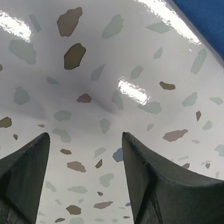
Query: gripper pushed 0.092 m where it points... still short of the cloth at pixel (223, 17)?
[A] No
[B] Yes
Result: [A]
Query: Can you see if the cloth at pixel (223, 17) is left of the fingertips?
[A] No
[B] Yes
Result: [A]
